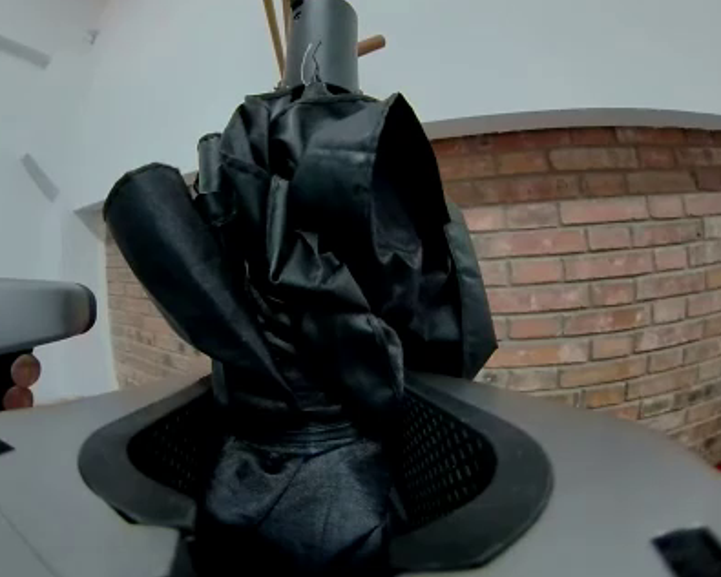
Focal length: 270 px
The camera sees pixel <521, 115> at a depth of 15.8 inches.
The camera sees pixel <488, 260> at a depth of 22.2 inches.
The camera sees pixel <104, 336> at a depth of 35.5 inches.
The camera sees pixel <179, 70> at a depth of 20.7 inches.
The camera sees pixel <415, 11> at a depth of 15.3 inches.
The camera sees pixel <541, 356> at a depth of 22.2 inches.
